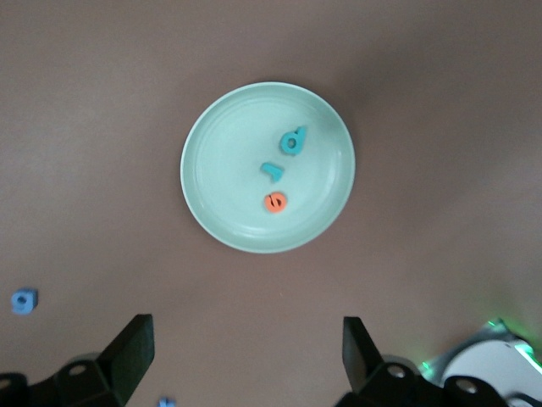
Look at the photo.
Prompt: How far does the green plate located at (220, 203) lie from the point of view of this shot?
1. 392 millimeters 2. 190 millimeters
Response: 1

Prompt: At what distance from the camera does the point at (81, 347) appear?
1. 450 millimeters 2. 319 millimeters
Response: 1

Prompt: the depth at the point at (356, 69)?
1. 678 millimeters 2. 367 millimeters 3. 1253 millimeters
Response: 2

Prompt: How far is the point at (367, 56) to the green plate located at (220, 203)?
1. 236 millimeters 2. 467 millimeters
Response: 1

Prompt: Where along the depth axis is the point at (171, 125), counting from the camera?
1. 234 millimeters 2. 359 millimeters
Response: 2

